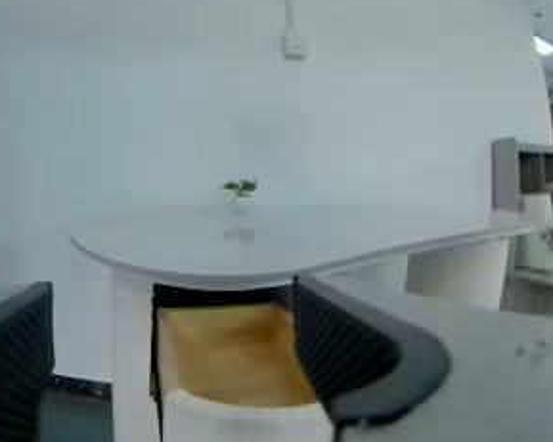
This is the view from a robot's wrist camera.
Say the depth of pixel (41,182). 28 inches
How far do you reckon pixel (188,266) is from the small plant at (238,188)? 20 inches
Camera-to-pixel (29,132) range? 26 inches
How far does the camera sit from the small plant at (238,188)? 33 inches
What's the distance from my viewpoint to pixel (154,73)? 31 inches
